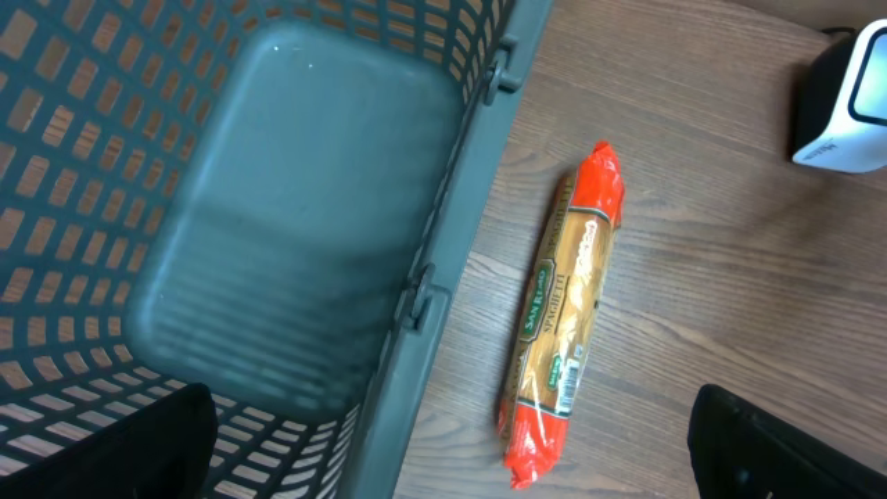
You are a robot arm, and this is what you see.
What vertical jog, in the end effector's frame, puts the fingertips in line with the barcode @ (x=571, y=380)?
down: 7.9 inches

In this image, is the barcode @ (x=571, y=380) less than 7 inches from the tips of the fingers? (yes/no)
no

